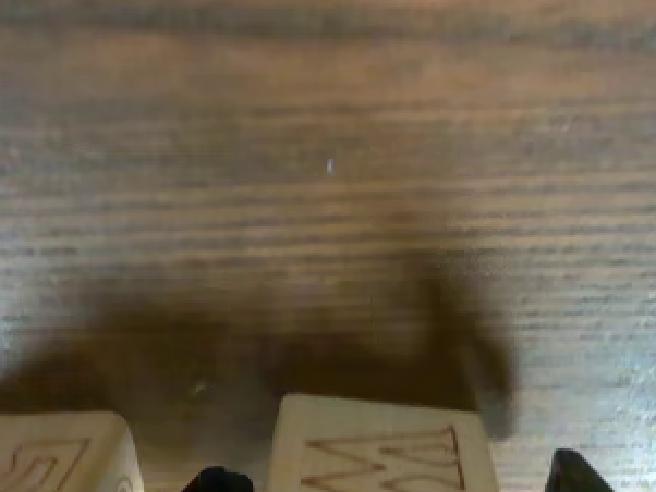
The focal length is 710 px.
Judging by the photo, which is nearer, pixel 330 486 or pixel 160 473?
pixel 330 486

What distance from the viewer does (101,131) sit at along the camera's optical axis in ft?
0.306

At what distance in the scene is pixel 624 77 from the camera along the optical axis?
3.40 inches

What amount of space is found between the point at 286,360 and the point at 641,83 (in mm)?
61

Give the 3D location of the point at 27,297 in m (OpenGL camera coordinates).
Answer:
(-0.042, -0.007, -0.103)

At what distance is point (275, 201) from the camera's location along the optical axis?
0.095m

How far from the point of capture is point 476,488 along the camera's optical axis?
8.6 cm

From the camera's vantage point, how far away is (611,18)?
84mm

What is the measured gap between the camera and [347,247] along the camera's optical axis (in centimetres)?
9.7

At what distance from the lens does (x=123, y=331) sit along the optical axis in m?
0.104

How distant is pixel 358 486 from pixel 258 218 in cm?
3.7

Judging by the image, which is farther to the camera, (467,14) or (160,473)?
(160,473)

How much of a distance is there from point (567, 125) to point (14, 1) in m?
0.070

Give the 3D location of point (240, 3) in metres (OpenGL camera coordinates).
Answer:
(-0.010, 0.029, -0.087)

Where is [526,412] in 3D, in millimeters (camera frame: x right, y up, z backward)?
(30, -25, -104)

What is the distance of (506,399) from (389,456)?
0.022 meters

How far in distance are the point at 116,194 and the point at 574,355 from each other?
6.8cm

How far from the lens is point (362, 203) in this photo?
9.4cm

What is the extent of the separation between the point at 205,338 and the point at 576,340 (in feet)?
0.174

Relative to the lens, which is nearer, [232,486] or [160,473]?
[232,486]

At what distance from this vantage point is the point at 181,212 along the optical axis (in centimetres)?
9.6
